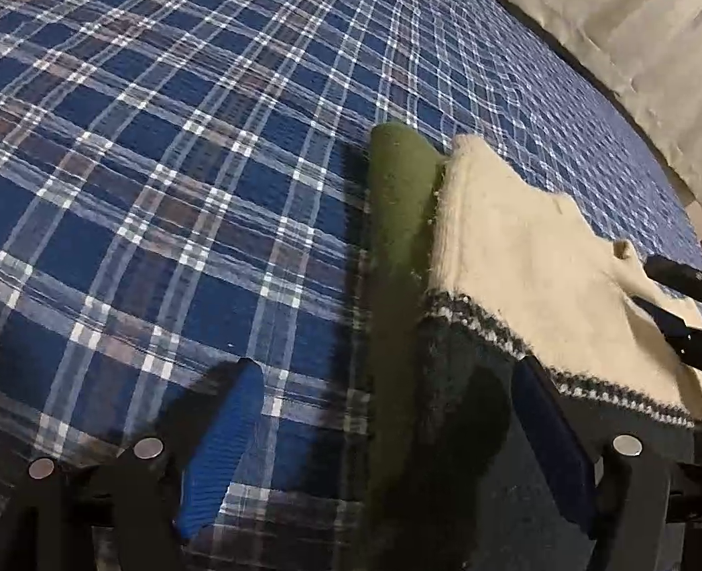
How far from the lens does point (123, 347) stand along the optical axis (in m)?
0.107

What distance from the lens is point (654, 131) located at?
1003mm

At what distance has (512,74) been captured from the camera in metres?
0.436

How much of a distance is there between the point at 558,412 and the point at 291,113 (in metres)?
0.180

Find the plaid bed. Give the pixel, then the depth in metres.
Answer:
(117, 89), 0.147 metres

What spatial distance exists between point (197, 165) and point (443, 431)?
5.19 inches

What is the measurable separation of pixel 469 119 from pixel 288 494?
29.9 centimetres

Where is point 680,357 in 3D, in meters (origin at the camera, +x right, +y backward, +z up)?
(0.257, -0.245, -0.063)

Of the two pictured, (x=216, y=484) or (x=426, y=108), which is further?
(x=426, y=108)

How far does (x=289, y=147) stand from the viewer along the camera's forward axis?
0.184m

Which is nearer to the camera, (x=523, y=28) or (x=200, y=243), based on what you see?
(x=200, y=243)

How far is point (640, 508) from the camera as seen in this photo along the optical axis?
5.2 centimetres

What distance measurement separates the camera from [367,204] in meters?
0.192

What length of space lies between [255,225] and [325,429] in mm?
78

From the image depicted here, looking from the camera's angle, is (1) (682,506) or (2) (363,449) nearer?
(1) (682,506)

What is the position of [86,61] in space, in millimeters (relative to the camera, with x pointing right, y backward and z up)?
(-129, -143, 102)

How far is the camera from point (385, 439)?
4.90 inches

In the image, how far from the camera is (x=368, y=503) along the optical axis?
116 mm
